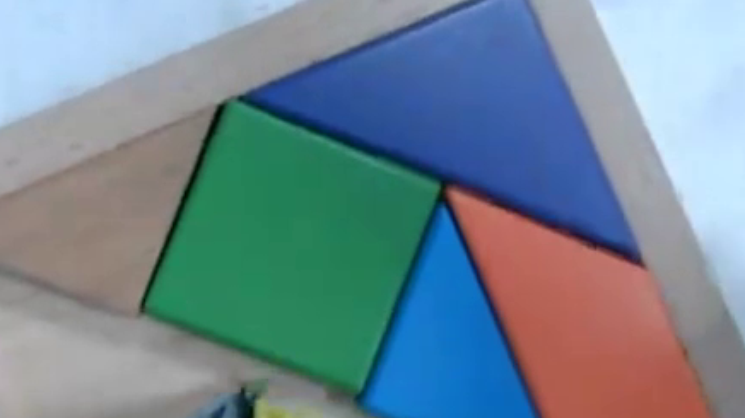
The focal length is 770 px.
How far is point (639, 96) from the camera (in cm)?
13.2
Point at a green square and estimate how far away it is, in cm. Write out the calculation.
Pixel: (296, 251)
Endpoints: (184, 203), (402, 289)
Size in pixels = sqrt((402 - 184)^2 + (289 - 203)^2) = 234 px
Actual size: about 3.6 cm
Depth = focal length * actual size / size in pixels = 770 * 3.6 / 234 = 11.8 cm
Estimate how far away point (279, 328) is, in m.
0.12
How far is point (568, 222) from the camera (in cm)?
12.1
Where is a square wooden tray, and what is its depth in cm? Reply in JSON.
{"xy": [178, 94], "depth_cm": 12.1}
